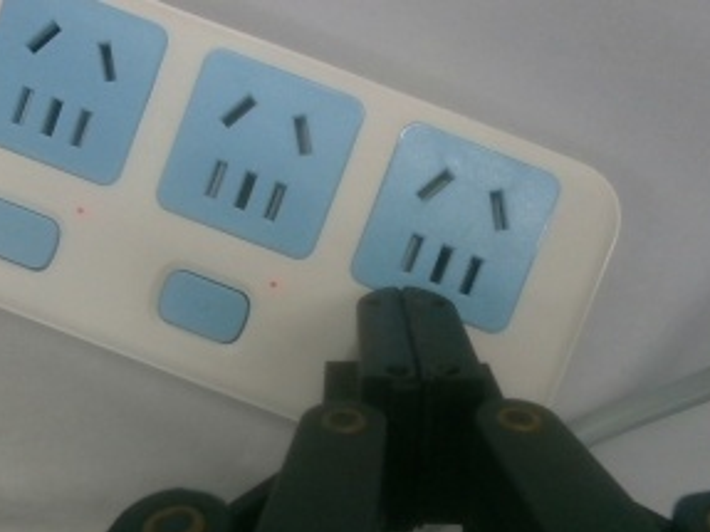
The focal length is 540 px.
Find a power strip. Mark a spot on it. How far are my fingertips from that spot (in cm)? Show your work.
Where the fingertips would meet: pixel (392, 328), depth ~ 11.2 cm
Power strip: pixel (137, 176), depth ~ 10.7 cm
Ahead = object depth - fingertip depth = 10.7 - 11.2 = -0.5 cm
Right of the fingertips ~ -5.1 cm
Down from the fingertips ~ -3.0 cm
Straight-line distance = sqrt(ahead**2 + right**2 + down**2) = sqrt((-0.5)**2 + (-5.1)**2 + (-3.0)**2) = 5.9 cm
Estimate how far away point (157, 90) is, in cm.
10.6
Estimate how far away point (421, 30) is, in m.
0.13
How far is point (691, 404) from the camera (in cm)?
13.5
